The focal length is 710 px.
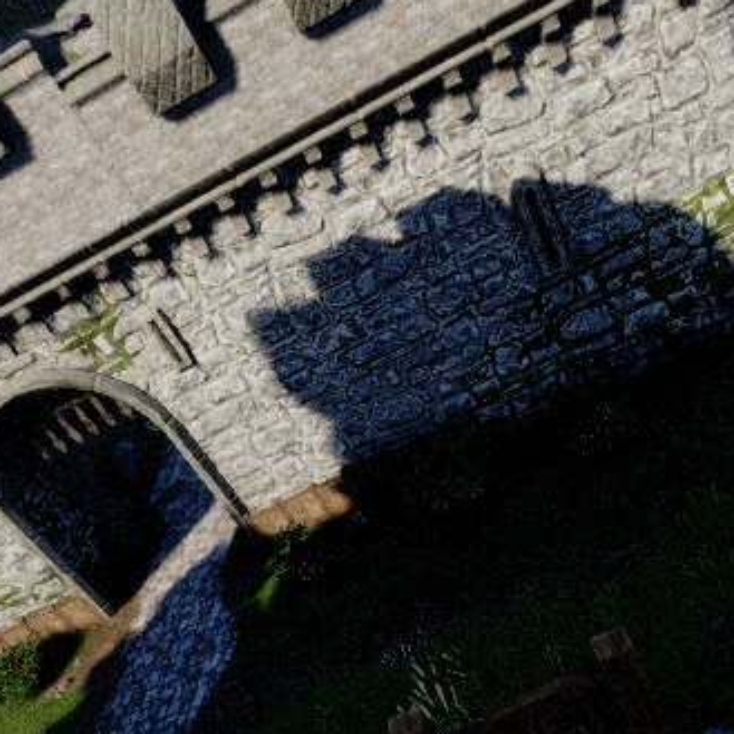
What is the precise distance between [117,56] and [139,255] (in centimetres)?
360

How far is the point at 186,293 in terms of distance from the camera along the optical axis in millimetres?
16339

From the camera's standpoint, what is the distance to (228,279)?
1629cm

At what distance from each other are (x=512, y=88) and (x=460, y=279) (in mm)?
3858

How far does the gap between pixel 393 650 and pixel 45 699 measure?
10502mm

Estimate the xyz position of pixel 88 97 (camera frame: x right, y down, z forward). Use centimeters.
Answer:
(-497, -468, 1441)

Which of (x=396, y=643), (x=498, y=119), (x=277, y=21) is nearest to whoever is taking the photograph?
(x=396, y=643)

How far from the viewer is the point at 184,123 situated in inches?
576

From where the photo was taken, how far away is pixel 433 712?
1039 cm

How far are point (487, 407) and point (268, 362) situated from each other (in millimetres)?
5421

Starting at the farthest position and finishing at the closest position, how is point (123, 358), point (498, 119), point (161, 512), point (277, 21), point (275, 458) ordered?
point (161, 512), point (275, 458), point (123, 358), point (498, 119), point (277, 21)

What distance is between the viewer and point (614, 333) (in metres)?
17.1

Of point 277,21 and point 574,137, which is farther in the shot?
point 574,137

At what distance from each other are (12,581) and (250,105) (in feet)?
45.0

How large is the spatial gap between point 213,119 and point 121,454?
16391mm

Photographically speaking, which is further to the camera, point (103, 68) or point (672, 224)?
point (672, 224)

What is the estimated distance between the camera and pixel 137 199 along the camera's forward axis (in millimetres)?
15104

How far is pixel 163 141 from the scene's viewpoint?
14724 millimetres

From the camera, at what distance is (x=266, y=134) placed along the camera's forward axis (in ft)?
48.3

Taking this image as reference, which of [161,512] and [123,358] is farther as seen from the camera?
[161,512]

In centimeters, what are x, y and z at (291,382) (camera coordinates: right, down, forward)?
(-174, 51, 1729)

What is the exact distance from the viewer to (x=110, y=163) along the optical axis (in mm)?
14847

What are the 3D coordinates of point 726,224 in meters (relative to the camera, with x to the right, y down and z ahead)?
(8.05, -3.05, 16.18)
